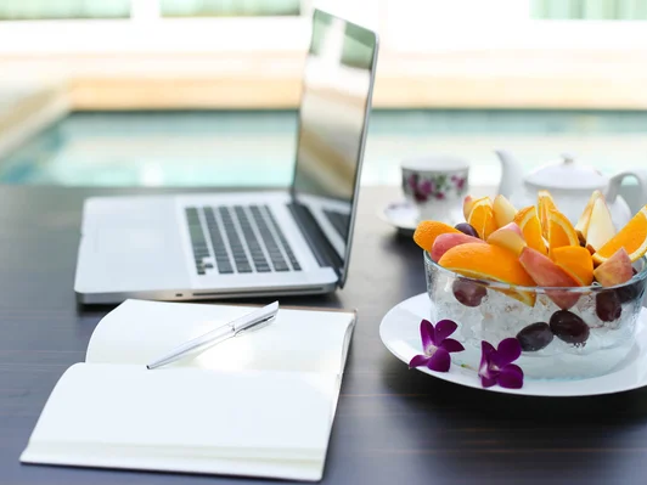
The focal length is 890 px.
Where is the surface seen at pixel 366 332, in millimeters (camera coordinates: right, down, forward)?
(39, 82, 806)

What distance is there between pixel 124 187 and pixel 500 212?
0.84 m

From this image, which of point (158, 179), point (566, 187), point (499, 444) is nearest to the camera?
point (499, 444)

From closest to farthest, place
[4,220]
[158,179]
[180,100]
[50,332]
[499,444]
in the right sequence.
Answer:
1. [499,444]
2. [50,332]
3. [4,220]
4. [158,179]
5. [180,100]

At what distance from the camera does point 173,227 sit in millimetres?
1115

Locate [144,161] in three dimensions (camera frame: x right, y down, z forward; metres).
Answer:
(-0.94, -0.43, 4.67)

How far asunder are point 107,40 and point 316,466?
5886mm

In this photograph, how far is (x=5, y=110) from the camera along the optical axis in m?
4.60

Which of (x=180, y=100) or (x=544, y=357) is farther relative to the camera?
(x=180, y=100)

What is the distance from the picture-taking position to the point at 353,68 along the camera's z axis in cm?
98

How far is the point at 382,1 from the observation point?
5.85 metres

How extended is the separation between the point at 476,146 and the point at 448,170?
12.6 feet

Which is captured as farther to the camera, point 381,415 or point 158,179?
point 158,179

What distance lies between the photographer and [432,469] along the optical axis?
0.57 m

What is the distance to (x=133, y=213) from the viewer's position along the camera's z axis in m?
1.20

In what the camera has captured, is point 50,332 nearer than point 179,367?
No

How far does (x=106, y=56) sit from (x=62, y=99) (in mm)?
441

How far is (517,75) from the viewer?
569cm

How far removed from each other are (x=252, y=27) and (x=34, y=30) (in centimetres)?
148

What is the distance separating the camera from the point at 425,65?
5.80 m

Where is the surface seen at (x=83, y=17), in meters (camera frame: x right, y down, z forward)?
(-1.65, -1.55, 6.13)

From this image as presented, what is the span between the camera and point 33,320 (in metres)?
0.84

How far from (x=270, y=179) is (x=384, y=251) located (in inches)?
125
